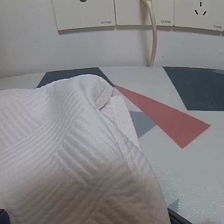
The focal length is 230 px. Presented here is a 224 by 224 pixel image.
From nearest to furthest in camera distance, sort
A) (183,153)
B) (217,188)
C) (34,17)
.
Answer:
(217,188)
(183,153)
(34,17)

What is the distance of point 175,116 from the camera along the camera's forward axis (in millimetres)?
252

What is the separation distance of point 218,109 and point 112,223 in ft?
0.665

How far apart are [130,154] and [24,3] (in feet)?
0.943

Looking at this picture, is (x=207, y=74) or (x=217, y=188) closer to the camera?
(x=217, y=188)

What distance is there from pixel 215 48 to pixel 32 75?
11.98 inches

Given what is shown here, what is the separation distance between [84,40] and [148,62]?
10.7cm

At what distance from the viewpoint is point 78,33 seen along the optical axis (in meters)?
0.339

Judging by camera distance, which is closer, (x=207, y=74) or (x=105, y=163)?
(x=105, y=163)

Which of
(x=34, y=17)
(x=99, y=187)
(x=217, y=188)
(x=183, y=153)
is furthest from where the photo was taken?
(x=34, y=17)

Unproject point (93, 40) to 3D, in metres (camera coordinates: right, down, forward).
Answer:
(-0.027, -0.112, 0.347)

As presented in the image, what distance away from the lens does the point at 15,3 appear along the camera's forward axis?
0.305 metres

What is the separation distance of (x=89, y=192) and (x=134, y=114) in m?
0.133

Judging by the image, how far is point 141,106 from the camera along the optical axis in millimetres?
268

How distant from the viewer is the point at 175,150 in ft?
0.685

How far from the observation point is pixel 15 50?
347 millimetres

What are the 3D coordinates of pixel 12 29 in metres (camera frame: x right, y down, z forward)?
(-0.150, -0.137, 0.327)

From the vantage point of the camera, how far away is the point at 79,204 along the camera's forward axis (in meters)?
0.133

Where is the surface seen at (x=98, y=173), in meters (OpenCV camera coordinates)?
(-0.008, 0.039, 0.142)

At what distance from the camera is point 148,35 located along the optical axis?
1.130 ft

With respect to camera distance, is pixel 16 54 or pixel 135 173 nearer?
pixel 135 173

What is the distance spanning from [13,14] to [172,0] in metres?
0.238

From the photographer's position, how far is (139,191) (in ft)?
0.433
